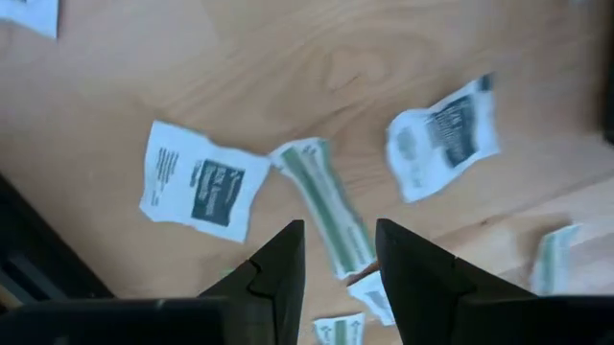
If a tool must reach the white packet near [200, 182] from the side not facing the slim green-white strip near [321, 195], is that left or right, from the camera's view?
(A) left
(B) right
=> (A) left
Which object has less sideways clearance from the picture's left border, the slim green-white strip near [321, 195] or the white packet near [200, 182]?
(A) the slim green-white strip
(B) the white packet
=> (B) the white packet
